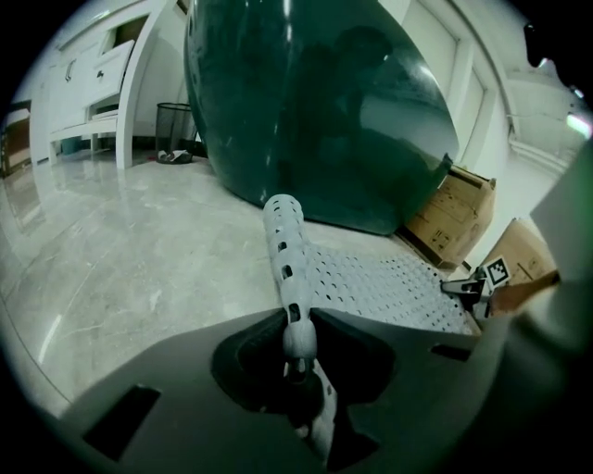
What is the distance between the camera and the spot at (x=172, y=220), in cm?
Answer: Somewhere near 21.4 centimeters.
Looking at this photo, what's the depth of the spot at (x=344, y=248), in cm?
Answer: 36.7 centimeters or so.
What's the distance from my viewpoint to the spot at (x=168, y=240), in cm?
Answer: Its depth is about 17.8 centimeters.
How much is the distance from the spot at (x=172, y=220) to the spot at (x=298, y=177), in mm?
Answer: I get 279 millimeters.
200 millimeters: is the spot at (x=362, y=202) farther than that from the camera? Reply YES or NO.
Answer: YES
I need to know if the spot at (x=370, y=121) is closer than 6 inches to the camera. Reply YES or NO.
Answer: NO
